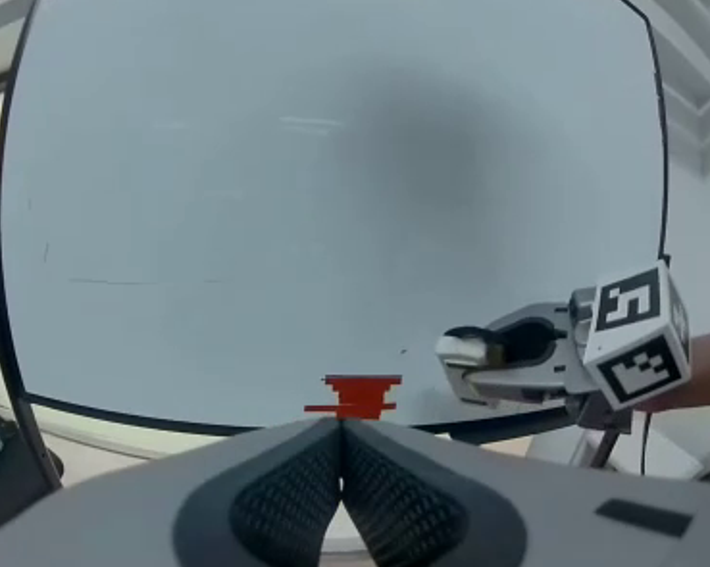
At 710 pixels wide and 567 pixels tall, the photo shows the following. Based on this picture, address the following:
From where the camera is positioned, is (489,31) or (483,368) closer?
(483,368)

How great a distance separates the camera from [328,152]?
0.319 metres

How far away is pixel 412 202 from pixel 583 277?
0.342m

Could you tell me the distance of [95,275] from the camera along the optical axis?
28.9cm

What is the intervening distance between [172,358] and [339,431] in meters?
0.330

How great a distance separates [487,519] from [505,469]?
0.020 metres

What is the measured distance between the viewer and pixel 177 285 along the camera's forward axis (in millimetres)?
314

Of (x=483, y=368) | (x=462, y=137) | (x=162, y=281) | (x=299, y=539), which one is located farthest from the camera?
(x=462, y=137)

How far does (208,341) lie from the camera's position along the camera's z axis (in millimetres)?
335

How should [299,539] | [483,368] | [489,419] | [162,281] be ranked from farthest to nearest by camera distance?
[489,419] → [162,281] → [483,368] → [299,539]

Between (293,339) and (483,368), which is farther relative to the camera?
(293,339)

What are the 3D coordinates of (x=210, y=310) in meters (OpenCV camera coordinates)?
(-0.175, 0.034, 0.328)

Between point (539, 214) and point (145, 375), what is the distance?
1.982 feet

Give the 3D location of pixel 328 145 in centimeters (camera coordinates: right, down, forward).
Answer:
(-3.0, -16.2, 31.7)

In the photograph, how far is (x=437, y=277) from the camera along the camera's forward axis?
375 millimetres

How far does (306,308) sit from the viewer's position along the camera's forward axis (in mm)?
350

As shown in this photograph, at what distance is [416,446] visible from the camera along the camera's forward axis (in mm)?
83

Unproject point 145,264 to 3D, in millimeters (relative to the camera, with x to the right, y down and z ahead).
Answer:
(-253, -23, 301)

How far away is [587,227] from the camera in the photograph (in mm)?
415

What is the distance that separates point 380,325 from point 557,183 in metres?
0.346

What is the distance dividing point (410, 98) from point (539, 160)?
8.43 inches

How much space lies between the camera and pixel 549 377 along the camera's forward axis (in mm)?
215

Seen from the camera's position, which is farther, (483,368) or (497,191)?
(497,191)
